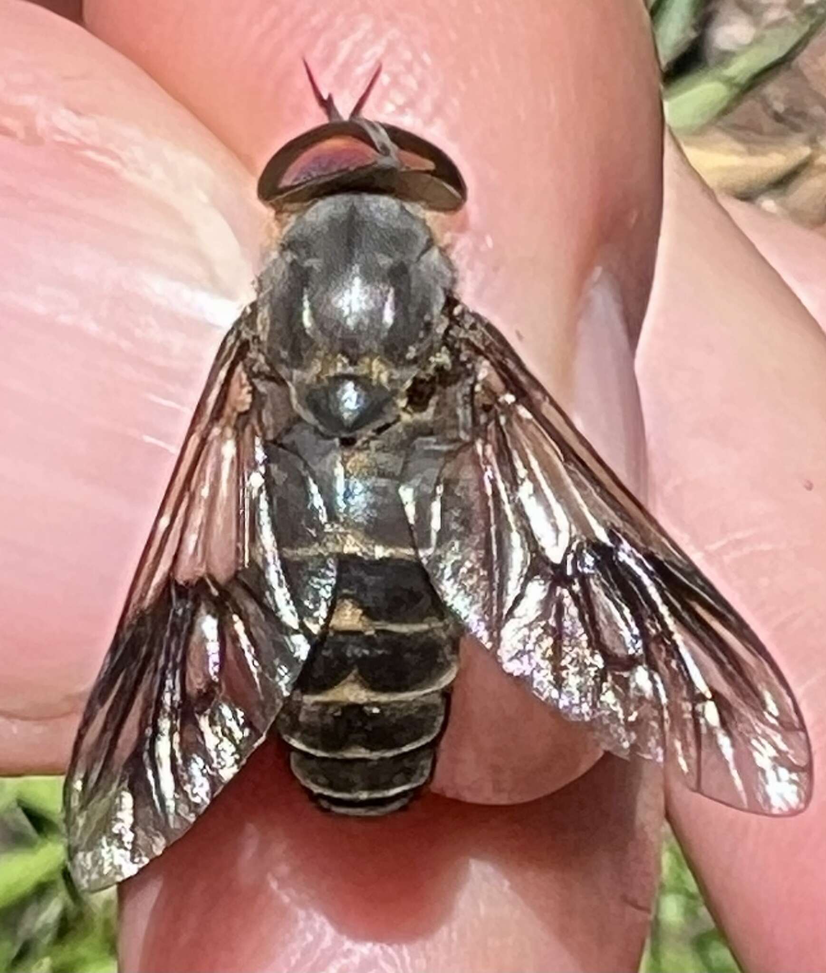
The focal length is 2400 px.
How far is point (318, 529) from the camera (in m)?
0.064
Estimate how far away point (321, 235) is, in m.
0.065
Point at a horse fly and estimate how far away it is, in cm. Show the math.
Pixel: (398, 548)
Edge pixels: (264, 174), (754, 811)
Size in the image = sqrt((754 - 264)^2 + (811 - 174)^2) = 804 px
True size: about 2.1 cm
Distance = focal length * true size / size in the image = 2400 * 2.1 / 804 = 6.3 cm
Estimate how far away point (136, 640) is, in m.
0.064
